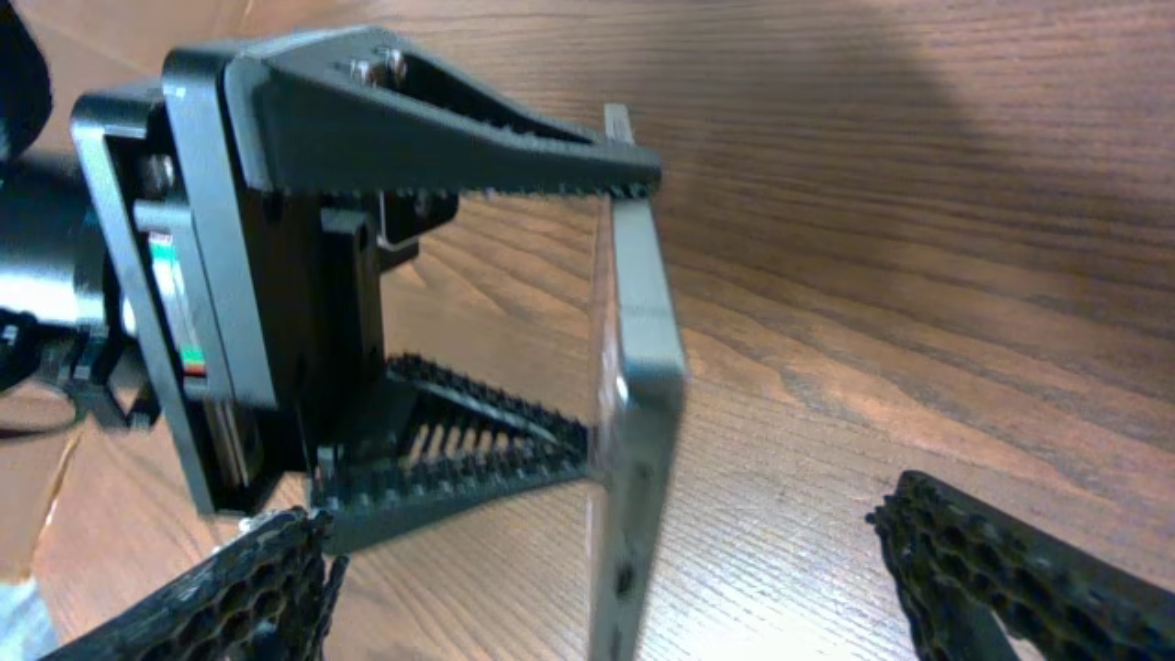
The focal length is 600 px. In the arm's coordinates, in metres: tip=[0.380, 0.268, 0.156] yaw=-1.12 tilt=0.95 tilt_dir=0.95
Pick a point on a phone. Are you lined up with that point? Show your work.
Phone: at (639, 397)
Going straight down, the gripper lands at: (825, 552)
Offset right in the image ≈ 0.024 m (measured parallel to the ground, though from here the point appears left of the landing spot)
Offset up in the image ≈ 0.016 m
Image right, in the arm's axes = (cos(yaw), sin(yaw)) = (cos(-1.12), sin(-1.12)) = (0.436, -0.900)
Image up, in the arm's axes = (-sin(yaw), cos(yaw)) = (0.900, 0.436)
Move = offset right · image right + offset up · image up = 0.024 · (0.436, -0.900) + 0.016 · (0.900, 0.436) = (0.025, -0.015) m
Goal = tip + move = (0.380, 0.268) + (0.025, -0.015) = (0.405, 0.253) m
Length of the move = √(0.025² + (-0.015)²) = 0.029 m
Lined up (within 0.02 m)? 0.029 ≥ 0.02, so no
